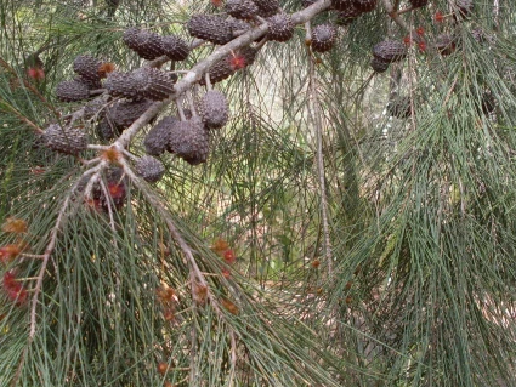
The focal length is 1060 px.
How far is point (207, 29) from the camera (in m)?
0.533
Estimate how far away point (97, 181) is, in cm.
45.7
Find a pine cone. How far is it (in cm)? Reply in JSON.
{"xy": [215, 28], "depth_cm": 53.5}
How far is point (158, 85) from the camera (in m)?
0.478
